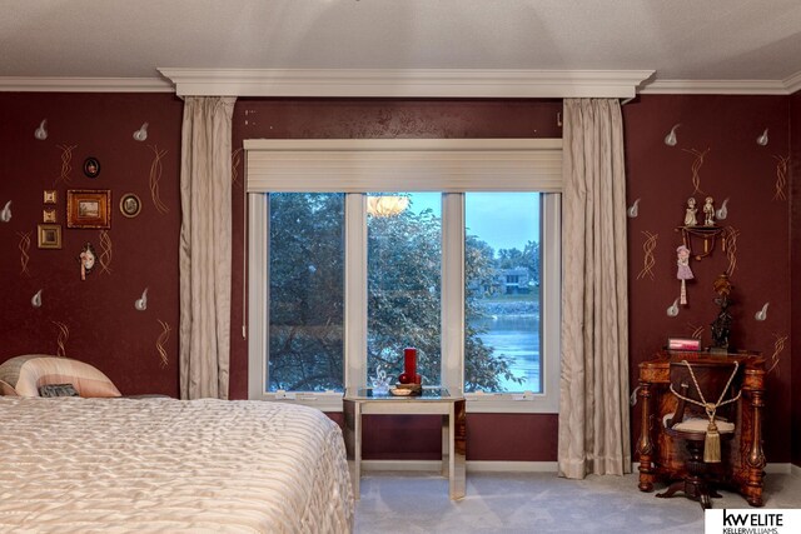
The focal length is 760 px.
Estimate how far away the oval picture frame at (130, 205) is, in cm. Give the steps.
Endpoints: (130, 193), (130, 218)
True size ~ 16.2 cm
Size in the image = 218 - 193 = 25 px
Depth = focal length * true size / size in the image = 760 * 16.2 / 25 = 492.5 cm
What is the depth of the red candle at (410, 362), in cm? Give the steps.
Endpoints: (410, 347), (411, 382)
True size ~ 20.9 cm
Size in the image = sqrt((411 - 410)**2 + (382 - 347)**2) = 35 px
Depth = focal length * true size / size in the image = 760 * 20.9 / 35 = 453.8 cm
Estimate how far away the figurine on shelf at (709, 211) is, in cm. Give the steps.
Endpoints: (708, 196), (710, 226)
True size ~ 19.2 cm
Size in the image = sqrt((710 - 708)**2 + (226 - 196)**2) = 30 px
Depth = focal length * true size / size in the image = 760 * 19.2 / 30 = 486.4 cm
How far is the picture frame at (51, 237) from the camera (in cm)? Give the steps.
Endpoints: (49, 223), (49, 249)
True size ~ 16.4 cm
Size in the image = 249 - 223 = 26 px
Depth = focal length * true size / size in the image = 760 * 16.4 / 26 = 479.4 cm
